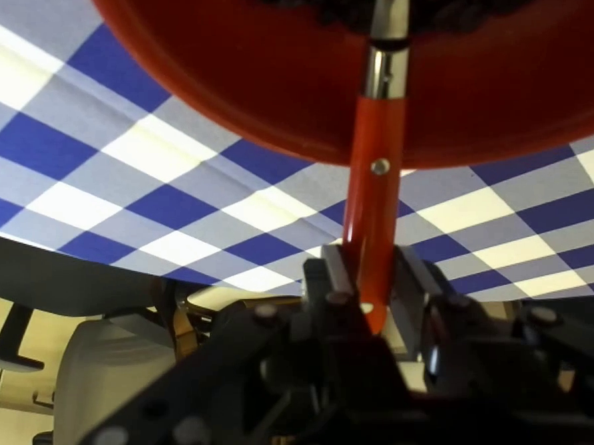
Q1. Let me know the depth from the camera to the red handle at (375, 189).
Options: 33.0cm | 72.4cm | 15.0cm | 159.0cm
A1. 15.0cm

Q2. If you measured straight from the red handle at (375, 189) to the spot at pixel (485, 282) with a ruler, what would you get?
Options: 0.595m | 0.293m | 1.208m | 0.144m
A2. 0.293m

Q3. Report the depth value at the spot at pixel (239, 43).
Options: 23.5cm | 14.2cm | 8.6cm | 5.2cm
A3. 14.2cm

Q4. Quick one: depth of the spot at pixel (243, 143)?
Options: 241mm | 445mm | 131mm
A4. 241mm

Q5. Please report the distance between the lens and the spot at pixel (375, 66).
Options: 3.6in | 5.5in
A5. 5.5in

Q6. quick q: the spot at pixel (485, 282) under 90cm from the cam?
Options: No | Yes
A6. Yes

